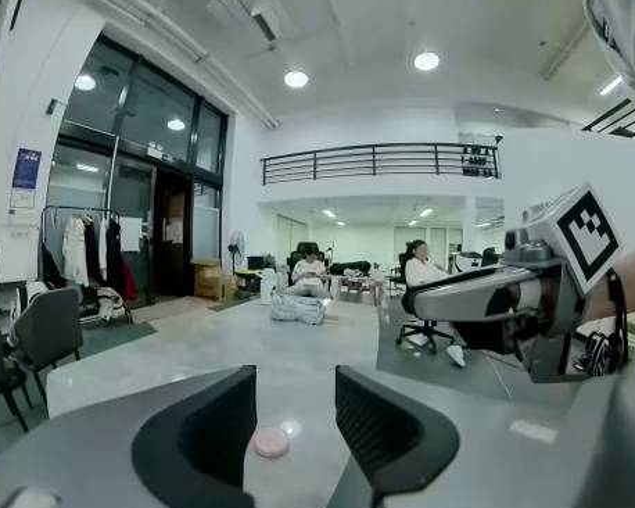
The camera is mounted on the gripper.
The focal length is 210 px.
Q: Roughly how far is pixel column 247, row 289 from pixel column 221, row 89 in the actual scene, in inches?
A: 183.3 inches
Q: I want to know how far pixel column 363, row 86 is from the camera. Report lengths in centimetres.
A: 449.8 centimetres
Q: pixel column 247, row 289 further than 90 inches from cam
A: yes
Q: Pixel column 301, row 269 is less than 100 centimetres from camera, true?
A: no
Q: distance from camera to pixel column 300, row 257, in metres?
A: 3.213 metres
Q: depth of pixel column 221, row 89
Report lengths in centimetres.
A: 382.5 centimetres
